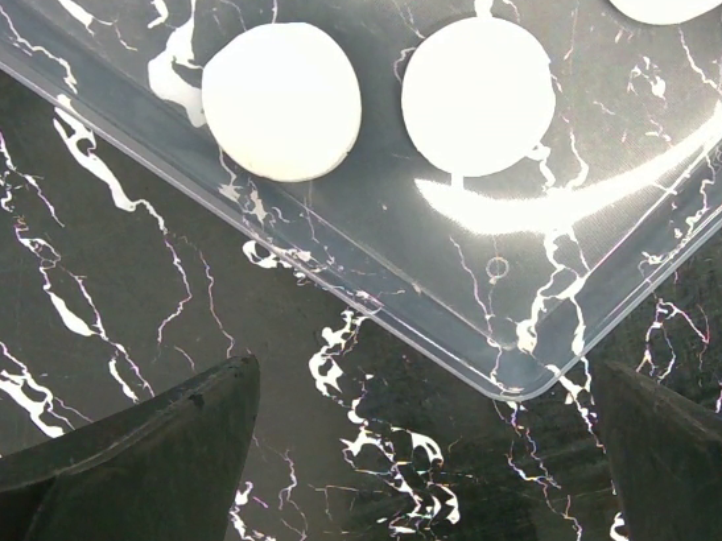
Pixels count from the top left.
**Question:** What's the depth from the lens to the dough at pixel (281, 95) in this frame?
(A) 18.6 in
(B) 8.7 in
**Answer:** (B)

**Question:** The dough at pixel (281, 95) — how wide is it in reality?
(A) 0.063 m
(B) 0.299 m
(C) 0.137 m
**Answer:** (A)

